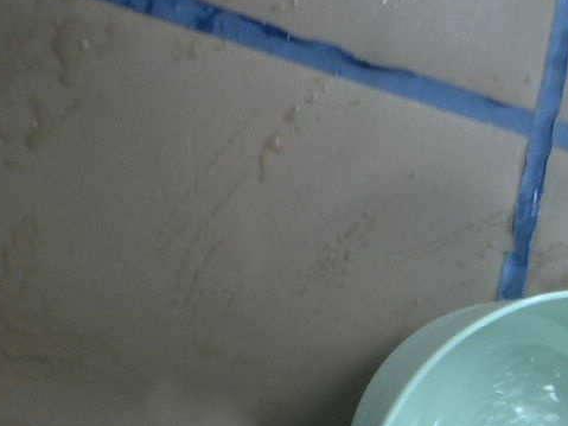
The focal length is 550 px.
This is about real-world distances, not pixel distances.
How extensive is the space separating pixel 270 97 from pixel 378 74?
0.038m

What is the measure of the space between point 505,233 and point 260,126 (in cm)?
9.5

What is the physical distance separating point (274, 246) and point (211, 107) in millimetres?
49

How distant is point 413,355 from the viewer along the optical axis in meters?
0.165

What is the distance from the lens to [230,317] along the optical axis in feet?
0.579

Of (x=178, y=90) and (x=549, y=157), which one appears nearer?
(x=178, y=90)

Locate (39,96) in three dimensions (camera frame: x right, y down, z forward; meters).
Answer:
(-0.073, -0.035, 0.168)

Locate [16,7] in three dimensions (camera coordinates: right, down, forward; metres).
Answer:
(-0.080, -0.061, 0.167)

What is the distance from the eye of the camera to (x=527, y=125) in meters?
0.196

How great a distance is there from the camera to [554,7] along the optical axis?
0.651 feet

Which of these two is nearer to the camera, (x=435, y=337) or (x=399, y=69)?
(x=435, y=337)

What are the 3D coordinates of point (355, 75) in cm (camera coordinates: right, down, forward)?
(2.4, -4.6, 18.5)

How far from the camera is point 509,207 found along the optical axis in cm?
19.4

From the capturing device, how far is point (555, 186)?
19.7 cm

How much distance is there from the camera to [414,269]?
18.7 cm

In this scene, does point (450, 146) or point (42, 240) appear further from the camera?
point (450, 146)

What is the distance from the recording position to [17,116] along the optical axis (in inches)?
6.57

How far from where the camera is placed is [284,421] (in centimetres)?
17.9

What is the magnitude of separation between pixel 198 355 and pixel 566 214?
0.458ft

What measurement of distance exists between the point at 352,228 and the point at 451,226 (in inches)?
1.41
